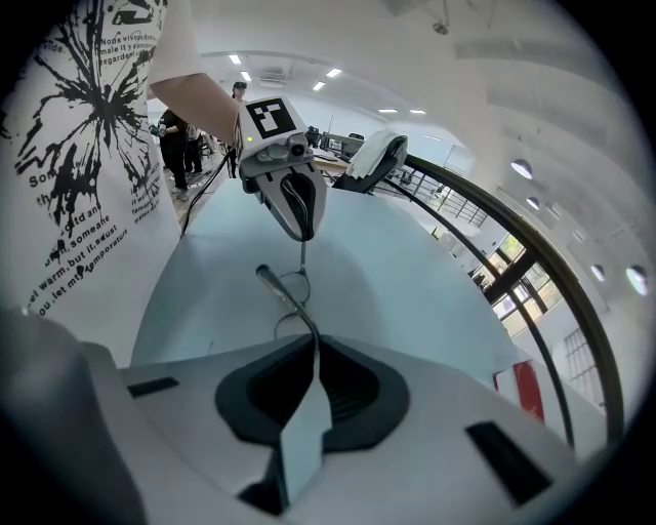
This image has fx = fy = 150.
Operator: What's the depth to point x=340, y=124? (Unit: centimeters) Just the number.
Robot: 362.2
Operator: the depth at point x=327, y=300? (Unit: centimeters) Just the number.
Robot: 24.3
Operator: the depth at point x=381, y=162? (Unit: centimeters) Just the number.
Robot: 86.8
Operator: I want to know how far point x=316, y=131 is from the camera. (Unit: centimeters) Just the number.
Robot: 343.5
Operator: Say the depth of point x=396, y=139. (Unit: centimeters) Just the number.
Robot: 78.4
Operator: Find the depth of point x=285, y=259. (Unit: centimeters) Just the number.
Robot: 28.8
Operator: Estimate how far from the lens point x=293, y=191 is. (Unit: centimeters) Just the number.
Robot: 20.5
